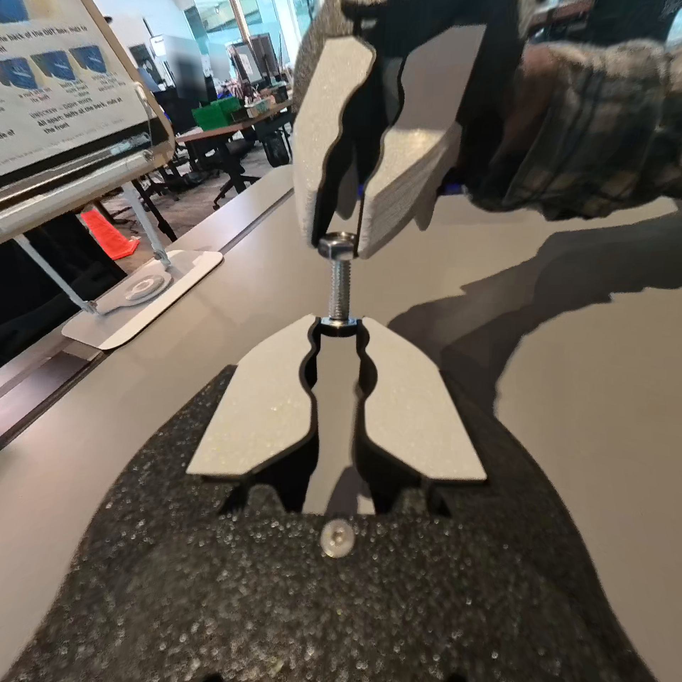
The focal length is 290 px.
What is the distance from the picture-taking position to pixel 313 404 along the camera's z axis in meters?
0.08

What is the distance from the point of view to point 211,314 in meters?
0.37

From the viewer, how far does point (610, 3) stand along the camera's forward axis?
1.18 m

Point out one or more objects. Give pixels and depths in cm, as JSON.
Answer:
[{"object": "tilted sign stand", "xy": [140, 291], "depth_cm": 43.6}, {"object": "plaid sleeve", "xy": [590, 129], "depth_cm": 18.6}, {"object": "nut", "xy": [336, 248], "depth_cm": 11.2}, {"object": "bolt", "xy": [339, 291], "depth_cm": 11.9}, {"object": "grey table", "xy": [553, 424], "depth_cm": 18.9}]

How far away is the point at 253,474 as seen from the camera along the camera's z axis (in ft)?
0.21

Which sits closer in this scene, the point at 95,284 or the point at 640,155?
the point at 640,155

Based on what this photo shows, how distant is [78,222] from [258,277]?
990 millimetres

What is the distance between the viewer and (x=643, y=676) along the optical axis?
0.04 meters

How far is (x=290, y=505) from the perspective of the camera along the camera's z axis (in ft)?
0.63

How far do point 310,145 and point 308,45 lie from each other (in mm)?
54

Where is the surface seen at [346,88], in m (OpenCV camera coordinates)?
(0.002, -0.104, 0.118)

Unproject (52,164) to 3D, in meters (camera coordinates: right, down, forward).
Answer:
(-0.317, -0.194, 0.314)

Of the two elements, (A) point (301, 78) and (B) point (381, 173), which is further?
(A) point (301, 78)

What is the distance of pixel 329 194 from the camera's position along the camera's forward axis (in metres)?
0.12

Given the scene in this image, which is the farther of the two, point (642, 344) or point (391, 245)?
point (391, 245)

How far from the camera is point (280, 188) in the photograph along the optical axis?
2.227 ft

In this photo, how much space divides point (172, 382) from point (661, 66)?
1.484 ft

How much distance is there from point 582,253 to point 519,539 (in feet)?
1.14
